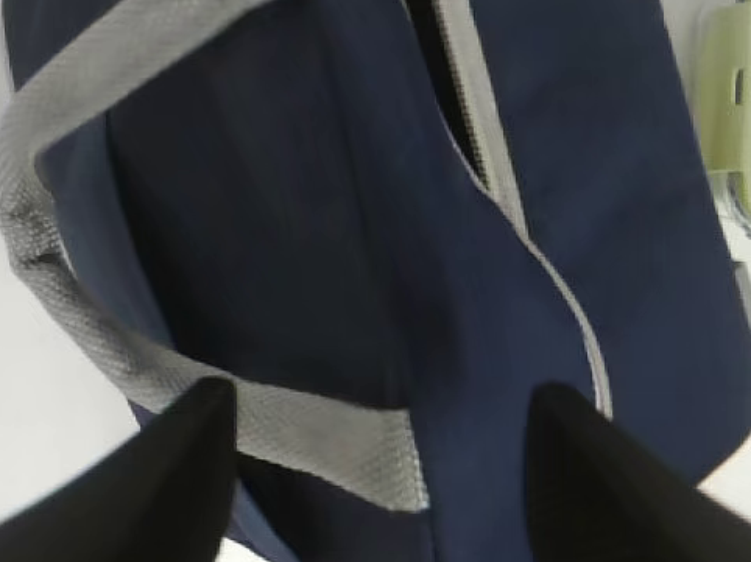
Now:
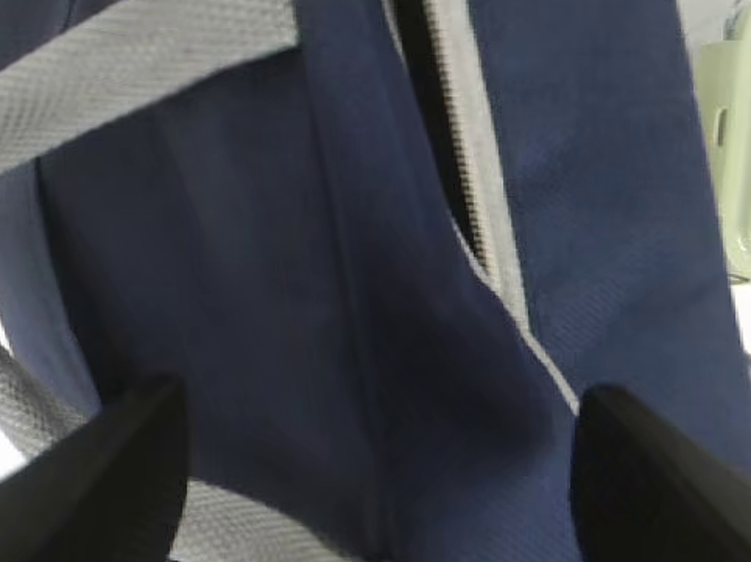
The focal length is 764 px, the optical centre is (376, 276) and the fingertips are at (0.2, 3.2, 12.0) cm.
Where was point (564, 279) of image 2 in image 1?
[556, 183]
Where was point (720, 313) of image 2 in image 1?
[701, 216]
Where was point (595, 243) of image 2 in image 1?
[584, 153]
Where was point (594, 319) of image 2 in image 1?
[586, 220]
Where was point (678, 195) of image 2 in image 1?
[657, 115]
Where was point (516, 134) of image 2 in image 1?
[506, 65]
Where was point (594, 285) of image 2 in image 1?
[584, 190]
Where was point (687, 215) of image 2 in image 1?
[667, 131]
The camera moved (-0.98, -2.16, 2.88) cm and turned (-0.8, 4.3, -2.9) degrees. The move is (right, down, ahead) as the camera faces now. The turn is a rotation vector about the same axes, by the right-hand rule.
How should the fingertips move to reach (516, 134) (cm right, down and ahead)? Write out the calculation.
Match in image 1: (506, 65)
Lens distortion: small
Without the rotation = (506, 65) rotated by (0.8, -4.3, 2.9) degrees = (459, 61)
Disparity in y = 61 − 134 = -73 px
Pixels from centre = 61 − 276 = -215 px
Depth = (focal length × move down − pixels from centre × move ahead) ÷ disparity = (764 × (-2.16) − (-215) × 2.88) ÷ (-73) = (-1650.24 − (-619.2)) ÷ (-73) = -1031.04 ÷ (-73) = 14.1 cm
Right of the camera = (x − centre x) × depth ÷ focal length = (516 − 376) × 14.1 ÷ 764 = 2.6 cm
Down from the camera = (y − centre y) × depth ÷ focal length = (134 − 276) × 14.1 ÷ 764 = -2.6 cm
Offset = (right, down, depth) − fingertips = (2.6, -2.6, 14.1) − (0.2, 3.2, 12.0) = (2.4, -5.8, 2.1) cm
Would the fingertips close on that exact spot? no
